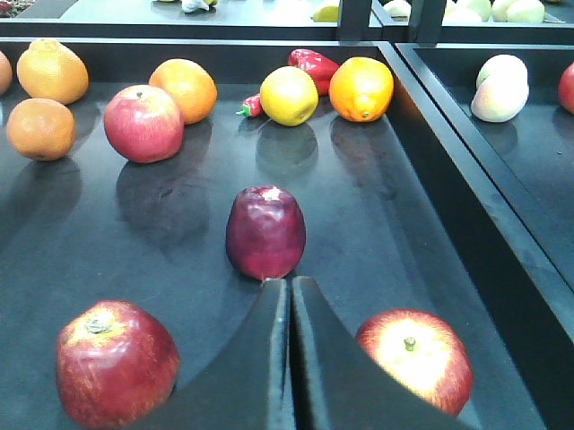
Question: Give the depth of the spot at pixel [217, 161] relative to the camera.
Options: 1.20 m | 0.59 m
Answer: 0.59 m

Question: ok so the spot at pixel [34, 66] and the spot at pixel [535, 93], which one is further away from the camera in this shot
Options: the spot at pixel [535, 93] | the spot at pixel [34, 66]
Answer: the spot at pixel [535, 93]

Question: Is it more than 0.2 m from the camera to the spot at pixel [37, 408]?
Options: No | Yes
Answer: Yes

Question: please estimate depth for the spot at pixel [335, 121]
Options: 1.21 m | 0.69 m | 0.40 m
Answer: 0.69 m

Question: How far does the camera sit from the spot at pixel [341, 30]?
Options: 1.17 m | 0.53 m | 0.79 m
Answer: 0.79 m

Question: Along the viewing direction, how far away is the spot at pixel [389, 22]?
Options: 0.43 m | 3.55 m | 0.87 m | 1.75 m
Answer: 0.87 m

